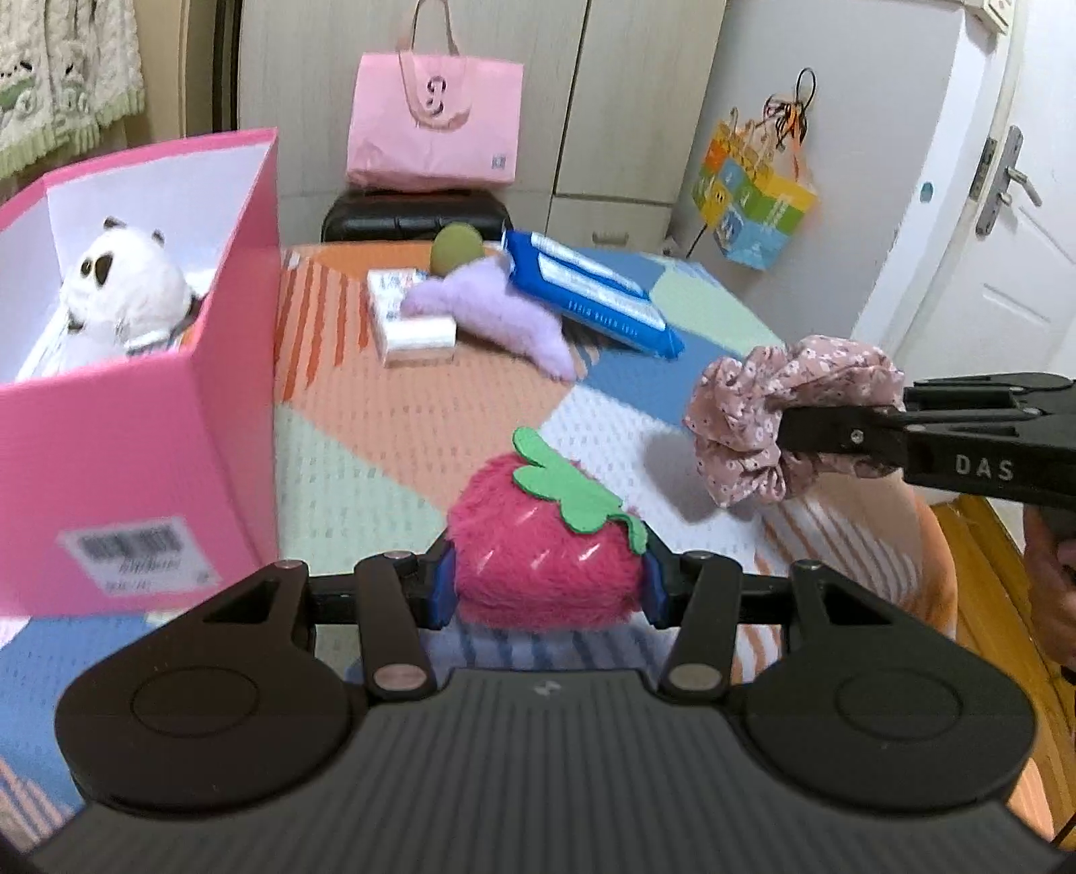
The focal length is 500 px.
Question: Judging by the image, how wide do you think the red strawberry plush is?
Answer: About 5.4 cm.

Question: closer one? the floral pink cloth / the pink box
Answer: The pink box.

